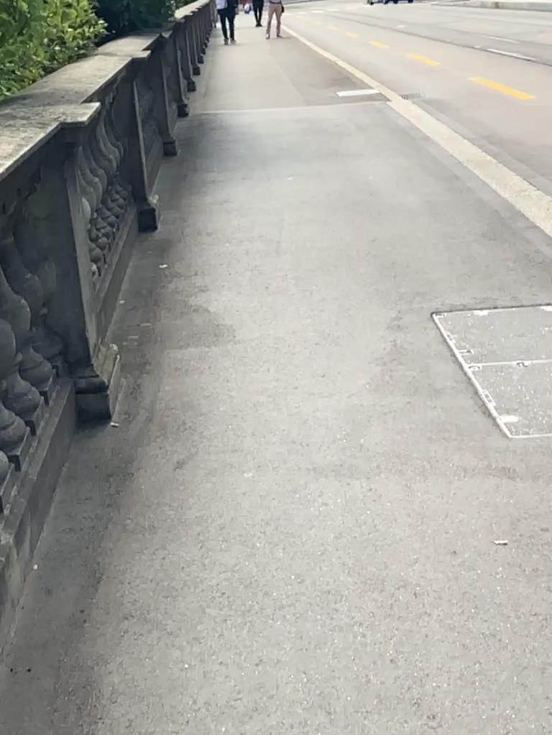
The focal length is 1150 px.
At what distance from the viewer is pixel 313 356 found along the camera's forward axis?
168 inches

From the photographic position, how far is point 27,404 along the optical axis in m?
3.41

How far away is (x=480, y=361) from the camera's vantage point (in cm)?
409

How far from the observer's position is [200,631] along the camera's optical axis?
2.65m

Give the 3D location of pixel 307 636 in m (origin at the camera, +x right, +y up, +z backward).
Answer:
(0.07, -0.60, -2.60)

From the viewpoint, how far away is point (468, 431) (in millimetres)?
3586

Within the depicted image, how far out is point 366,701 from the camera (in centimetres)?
237

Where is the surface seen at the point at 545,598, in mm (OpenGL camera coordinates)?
(618, -531, -2701)

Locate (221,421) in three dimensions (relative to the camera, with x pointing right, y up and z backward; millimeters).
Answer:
(-178, -174, -3771)

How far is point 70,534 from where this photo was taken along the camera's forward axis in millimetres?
3134

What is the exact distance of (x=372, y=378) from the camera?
13.3ft

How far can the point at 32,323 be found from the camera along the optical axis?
11.7 ft
